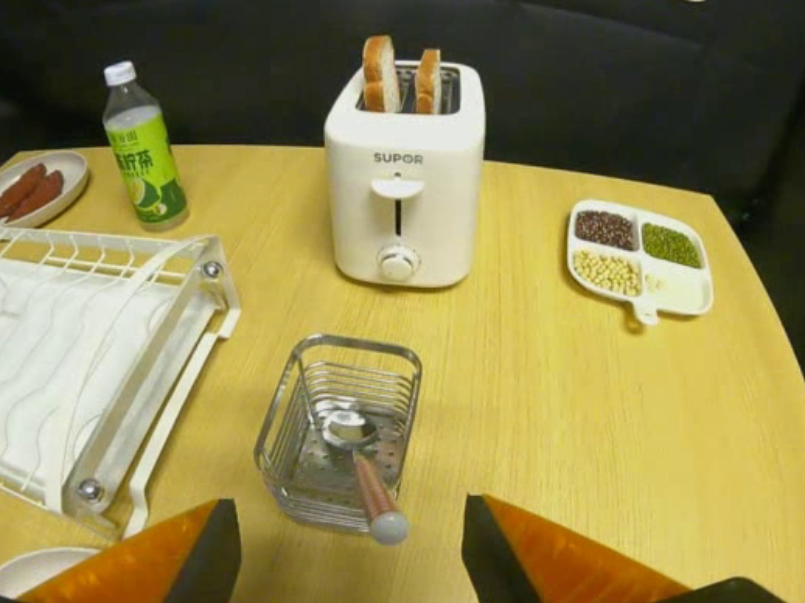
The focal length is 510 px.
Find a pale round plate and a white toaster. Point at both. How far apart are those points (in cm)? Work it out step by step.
Pale round plate: pixel (58, 159), depth ≈ 64.4 cm
White toaster: pixel (403, 159), depth ≈ 33.7 cm
Gap in the image plane ≈ 50.4 cm
Depth gap = 64.4 - 33.7 = 30.7 cm
Distance = √(gap in the image plane² + depth gap²) = √(50.4² + 30.7²) = 59.0 cm
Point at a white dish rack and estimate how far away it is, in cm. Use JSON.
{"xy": [24, 345], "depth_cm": 38.8}
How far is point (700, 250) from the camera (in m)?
0.433
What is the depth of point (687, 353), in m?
0.363
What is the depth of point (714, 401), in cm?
32.5
